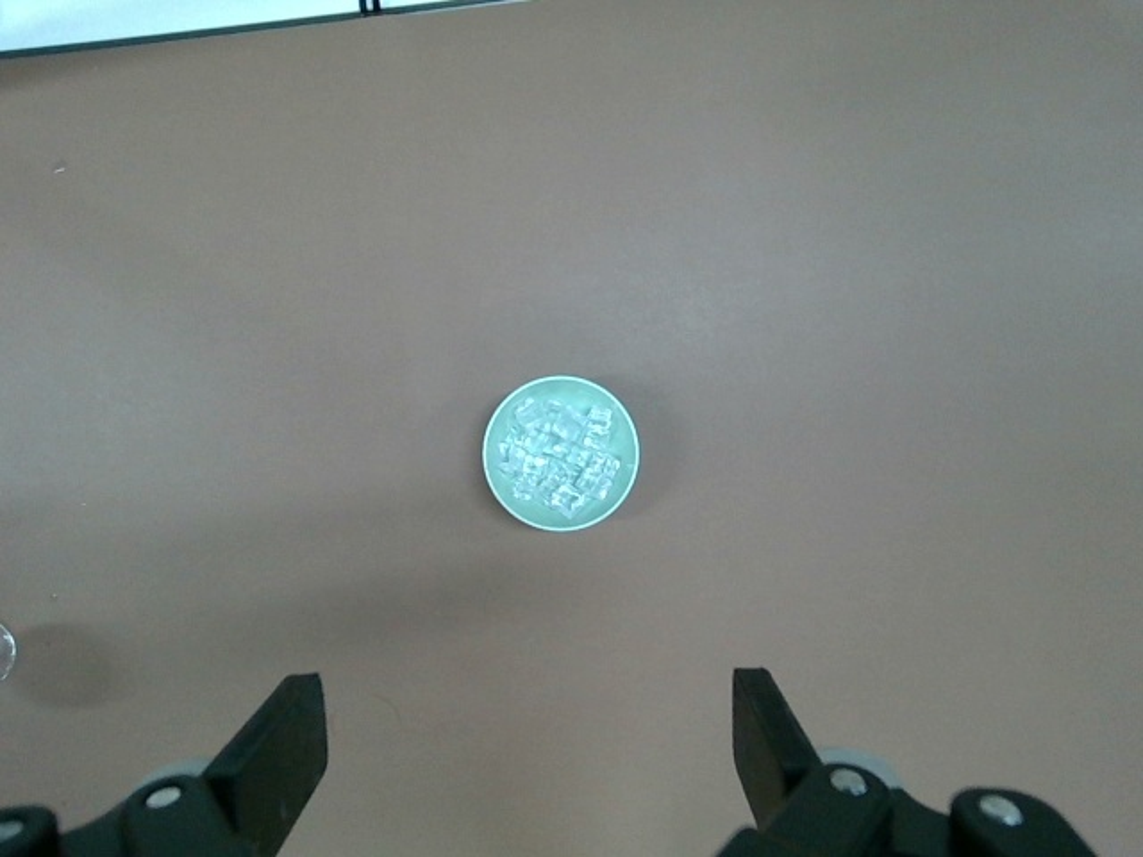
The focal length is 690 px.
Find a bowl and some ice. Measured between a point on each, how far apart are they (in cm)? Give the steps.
Bowl: at (508, 497), depth ~ 60.8 cm
Ice: at (563, 454), depth ~ 61.7 cm
Gap across the image ~ 6.1 cm
Depth gap = 61.7 - 60.8 = 0.9 cm
Straight-line distance = sqrt(gap across the image**2 + depth gap**2) = sqrt(6.1**2 + 0.9**2) = 6.2 cm
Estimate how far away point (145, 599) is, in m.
0.647
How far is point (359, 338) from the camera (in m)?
0.634
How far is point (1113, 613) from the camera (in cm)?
65.8
